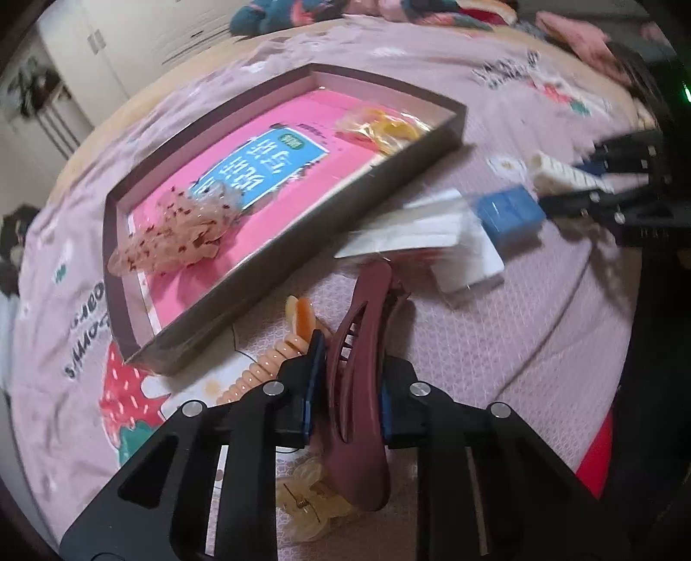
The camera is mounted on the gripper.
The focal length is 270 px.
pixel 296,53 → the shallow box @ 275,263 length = 50 cm
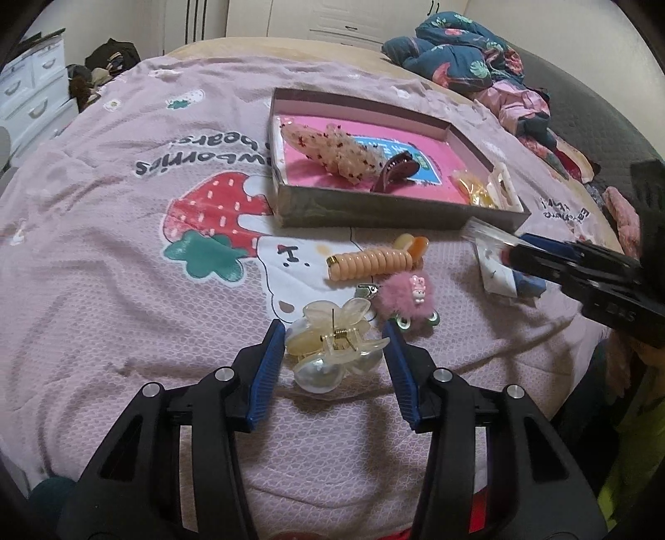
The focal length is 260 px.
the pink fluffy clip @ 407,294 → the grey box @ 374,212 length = 8 cm
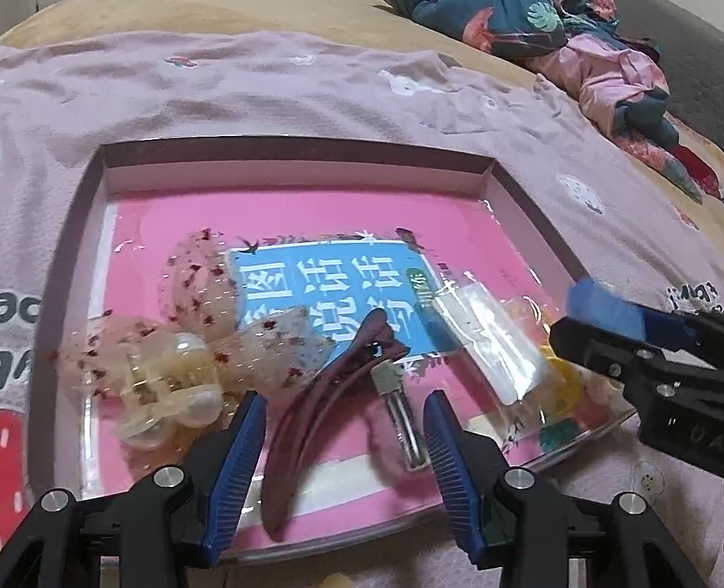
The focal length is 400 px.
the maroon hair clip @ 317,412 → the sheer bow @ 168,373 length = 6 cm
